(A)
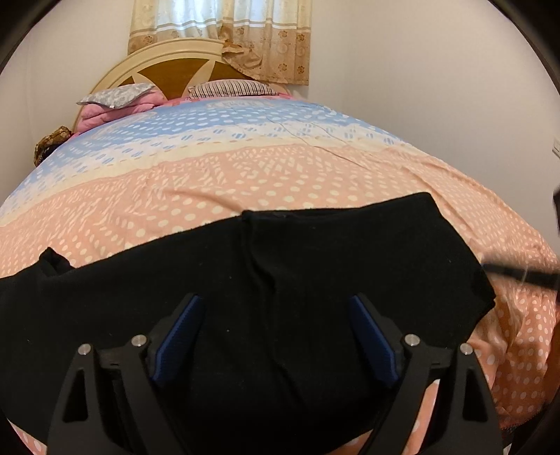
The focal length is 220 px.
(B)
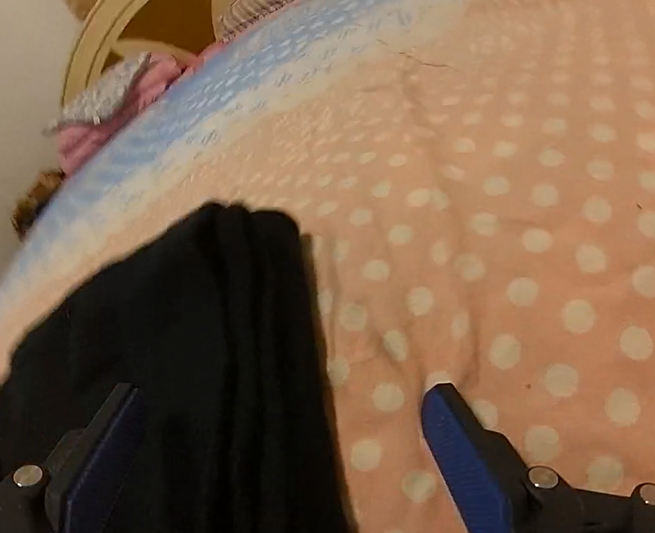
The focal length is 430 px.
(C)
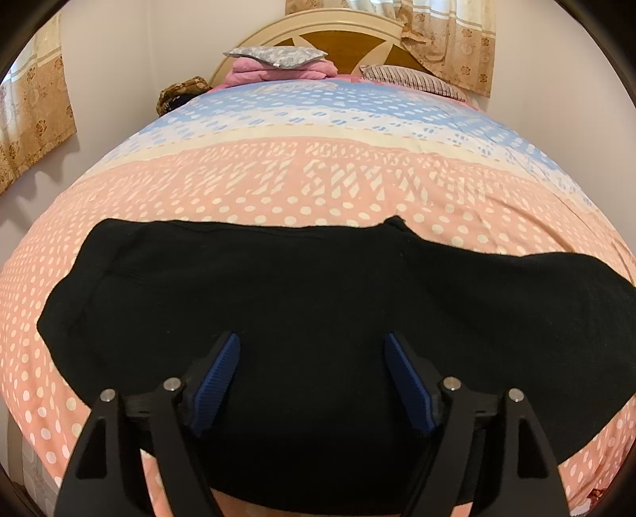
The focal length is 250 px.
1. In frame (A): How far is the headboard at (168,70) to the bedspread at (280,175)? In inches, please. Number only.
64.7
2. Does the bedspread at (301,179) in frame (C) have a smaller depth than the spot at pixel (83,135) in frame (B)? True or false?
True.
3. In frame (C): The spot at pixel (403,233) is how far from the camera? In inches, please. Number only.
6.0
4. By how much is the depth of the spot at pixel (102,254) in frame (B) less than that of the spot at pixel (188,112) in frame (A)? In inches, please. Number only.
9.9
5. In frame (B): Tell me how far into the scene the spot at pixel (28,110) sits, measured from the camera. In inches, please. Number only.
63.9
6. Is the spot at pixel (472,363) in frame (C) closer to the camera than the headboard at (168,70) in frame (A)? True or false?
True.
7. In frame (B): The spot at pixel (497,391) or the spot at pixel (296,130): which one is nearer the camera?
spot at pixel (497,391)
